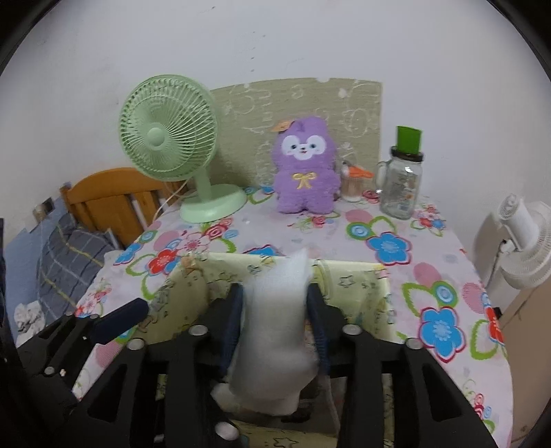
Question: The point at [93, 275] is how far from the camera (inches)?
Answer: Looks like 23.7 in.

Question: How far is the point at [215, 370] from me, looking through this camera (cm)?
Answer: 6.2 cm from the camera.

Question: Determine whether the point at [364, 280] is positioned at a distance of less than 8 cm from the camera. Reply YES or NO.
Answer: NO

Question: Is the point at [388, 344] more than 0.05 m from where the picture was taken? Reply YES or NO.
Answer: YES

